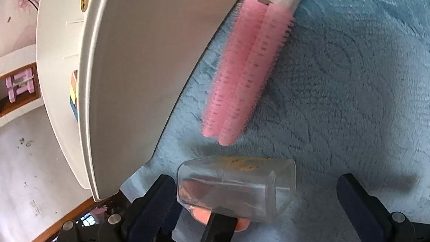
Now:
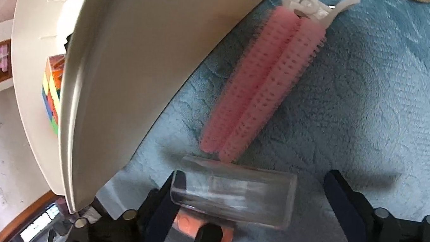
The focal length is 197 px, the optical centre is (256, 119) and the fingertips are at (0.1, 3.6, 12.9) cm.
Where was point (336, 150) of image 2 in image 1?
[330, 126]
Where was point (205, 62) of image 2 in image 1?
[203, 58]
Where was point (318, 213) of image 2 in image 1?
[324, 194]
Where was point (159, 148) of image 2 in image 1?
[175, 140]
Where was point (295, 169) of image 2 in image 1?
[293, 149]
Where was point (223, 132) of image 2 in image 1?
[218, 116]
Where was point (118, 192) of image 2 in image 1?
[144, 187]
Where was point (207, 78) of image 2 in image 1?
[206, 72]
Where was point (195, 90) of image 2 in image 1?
[197, 84]
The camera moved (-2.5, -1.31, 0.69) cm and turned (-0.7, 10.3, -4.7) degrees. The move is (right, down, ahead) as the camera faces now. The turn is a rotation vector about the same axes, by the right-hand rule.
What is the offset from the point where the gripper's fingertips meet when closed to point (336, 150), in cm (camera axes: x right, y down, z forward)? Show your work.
Match in image 1: (330, 126)
Lens distortion: small
With the camera's turn undone = (330, 126) rotated by (0.7, -10.3, 4.7) degrees = (291, 128)
Parallax in x = 291 - 336 = -45 px
Pixels from centre = 291 - 256 = 35 px
Depth = (focal length * move right - pixels from centre * move ahead) / parallax = (197 * (-2.5) - 35 * 0.69) / (-45) = (-492.5 - 24.15) / (-45) = -516.65 / (-45) = 11.5 cm
Right of the camera ≈ 5.0 cm
Down from the camera ≈ 1.9 cm
Offset = (right, down, depth) - fingertips = (5.0, 1.9, 11.5) - (0.1, 3.6, 12.9) = (4.9, -1.7, -1.4) cm
Between the fingers? no
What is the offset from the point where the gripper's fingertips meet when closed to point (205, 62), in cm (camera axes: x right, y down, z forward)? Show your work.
Match in image 1: (203, 58)
Lens distortion: small
With the camera's turn undone = (203, 58) rotated by (0.7, -10.3, 4.7) degrees = (168, 45)
Parallax in x = 168 - 205 = -37 px
Pixels from centre = 168 - 256 = -88 px
Depth = (focal length * move right - pixels from centre * move ahead) / parallax = (197 * (-2.5) - (-88) * 0.69) / (-37) = (-492.5 - (-60.72)) / (-37) = -431.78 / (-37) = 11.7 cm
Right of the camera ≈ -3.2 cm
Down from the camera ≈ -3.6 cm
Offset = (right, down, depth) - fingertips = (-3.2, -3.6, 11.7) - (0.1, 3.6, 12.9) = (-3.3, -7.2, -1.2) cm
Between the fingers? no
